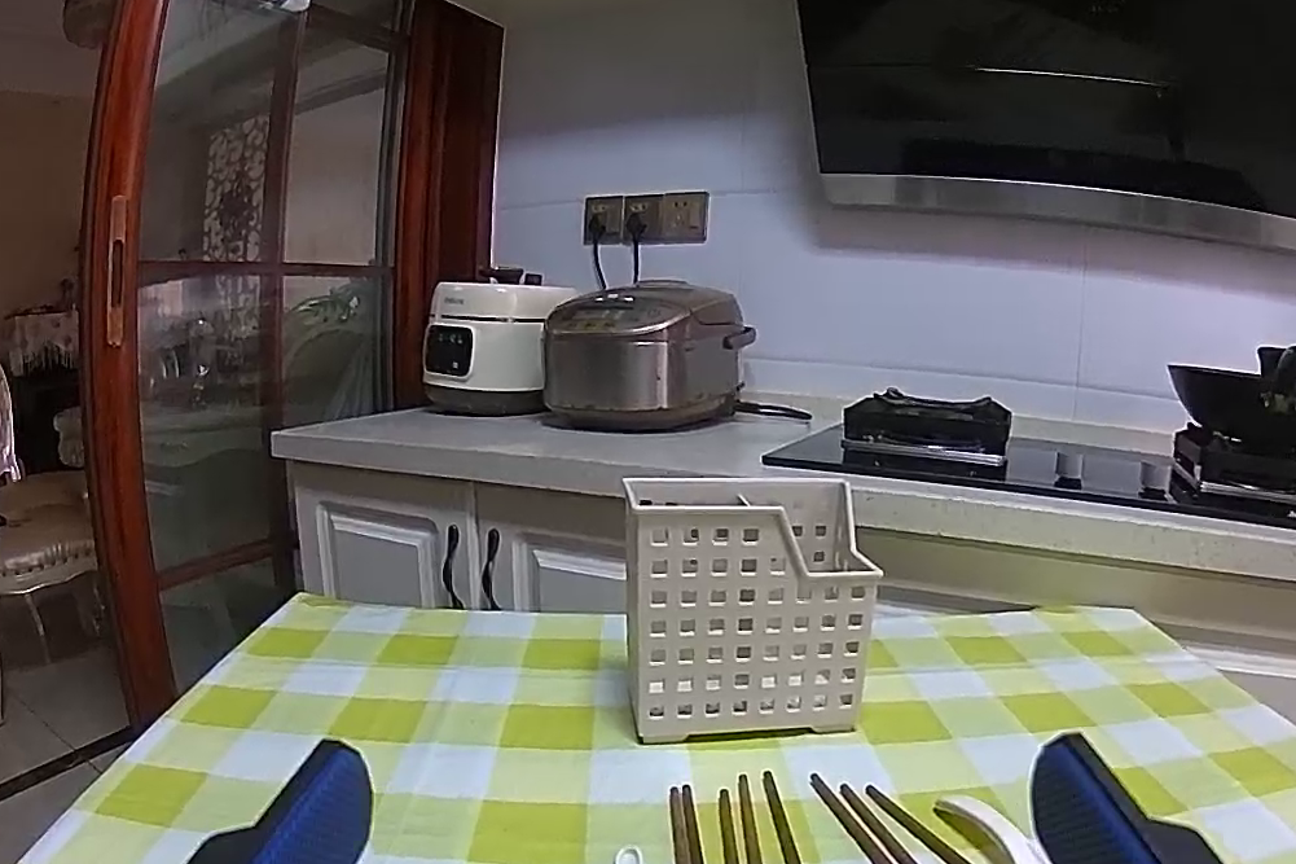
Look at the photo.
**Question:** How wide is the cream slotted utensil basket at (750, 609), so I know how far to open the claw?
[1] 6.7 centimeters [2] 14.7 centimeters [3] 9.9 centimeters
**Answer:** 2

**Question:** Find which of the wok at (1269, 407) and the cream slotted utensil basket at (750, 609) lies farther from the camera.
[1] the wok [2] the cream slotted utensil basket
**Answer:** 1

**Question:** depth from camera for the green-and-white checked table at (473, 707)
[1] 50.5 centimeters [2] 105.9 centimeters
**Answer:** 1

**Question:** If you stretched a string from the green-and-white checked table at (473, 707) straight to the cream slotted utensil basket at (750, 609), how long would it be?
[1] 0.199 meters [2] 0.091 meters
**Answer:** 1

